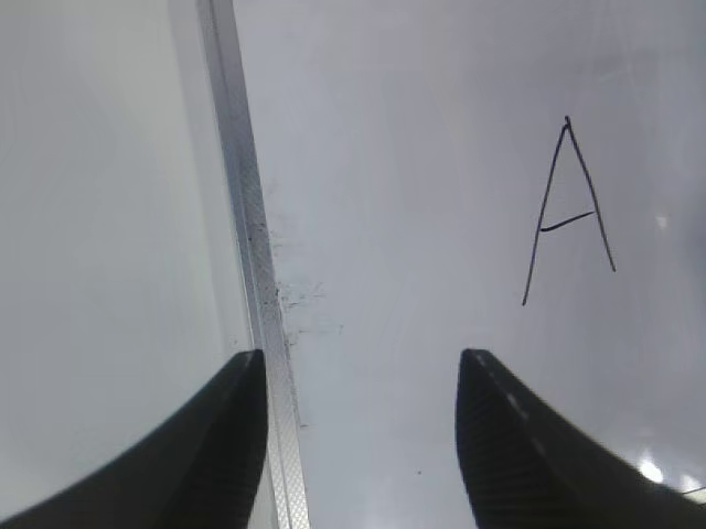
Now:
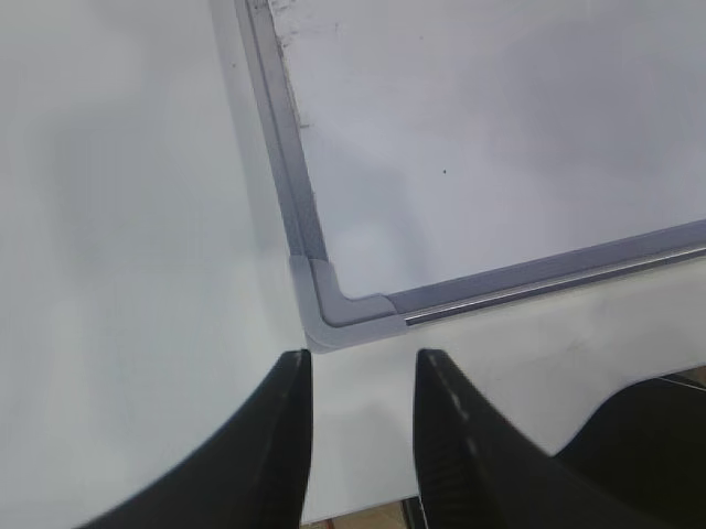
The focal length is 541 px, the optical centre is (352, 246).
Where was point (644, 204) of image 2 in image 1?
hidden
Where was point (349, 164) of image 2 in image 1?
[340, 464]
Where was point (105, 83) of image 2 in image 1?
[104, 373]
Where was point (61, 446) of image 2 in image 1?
out of view
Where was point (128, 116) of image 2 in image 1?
[130, 409]
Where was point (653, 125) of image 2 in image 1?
hidden
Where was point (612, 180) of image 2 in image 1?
hidden
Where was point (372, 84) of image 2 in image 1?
[368, 388]
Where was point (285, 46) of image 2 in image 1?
[291, 345]
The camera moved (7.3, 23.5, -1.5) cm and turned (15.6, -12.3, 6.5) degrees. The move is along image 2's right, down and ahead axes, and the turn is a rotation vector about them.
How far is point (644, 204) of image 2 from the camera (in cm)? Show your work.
Match in image 1: hidden, so can't triangulate
Estimated depth ≈ 25.8 cm
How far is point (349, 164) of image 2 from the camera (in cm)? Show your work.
Match in image 1: (340, 464)
Lens distortion: small
Corrected for the turn = (340, 464) rotated by (-15.6, 12.3, -6.5) degrees = (506, 664)
Parallax in y = 664 − 164 = 500 px
Pixels from centre = 664 − 246 = 418 px
Depth = (focal length × move down − pixels from centre × move ahead) / parallax = (541 × 23.5 − 418 × (-1.5)) / 500 = (12713.5 − (-627)) / 500 = 13340.5 / 500 = 26.7 cm
